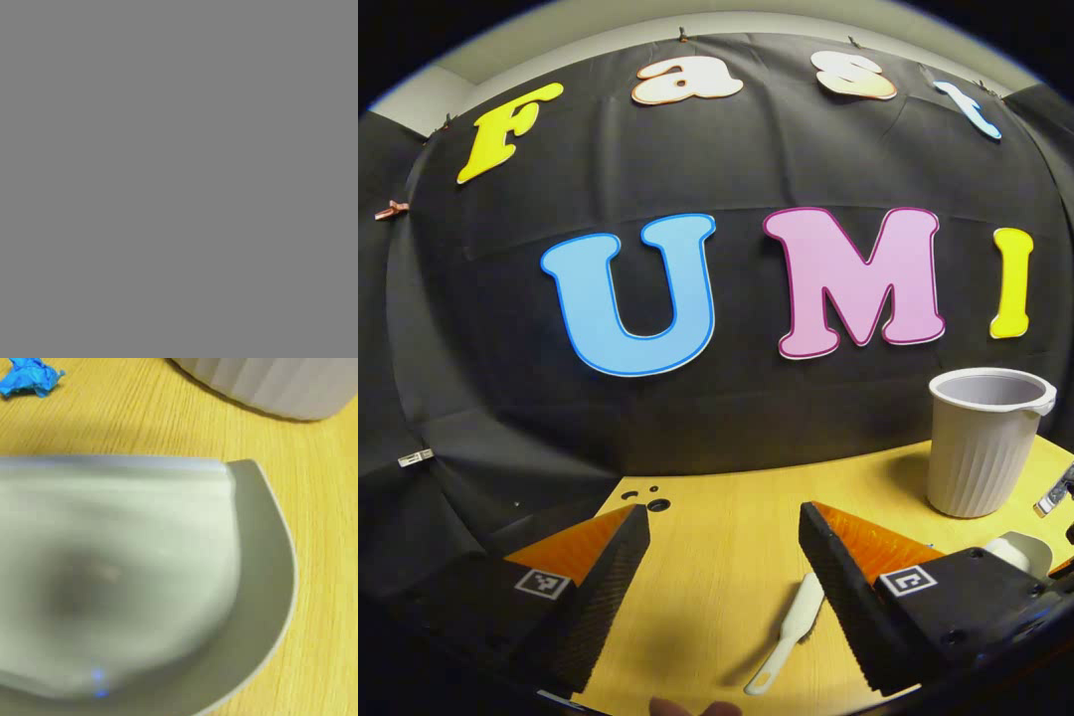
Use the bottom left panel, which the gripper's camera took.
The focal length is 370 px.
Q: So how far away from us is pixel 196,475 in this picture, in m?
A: 0.196 metres
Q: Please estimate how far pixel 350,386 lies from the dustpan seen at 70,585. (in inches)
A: 9.7 inches
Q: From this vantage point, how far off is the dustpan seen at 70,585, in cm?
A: 16.5 centimetres
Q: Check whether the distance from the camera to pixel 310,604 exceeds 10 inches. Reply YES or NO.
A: NO
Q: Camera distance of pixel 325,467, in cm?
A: 25.8 centimetres
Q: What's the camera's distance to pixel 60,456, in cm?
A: 17.8 centimetres
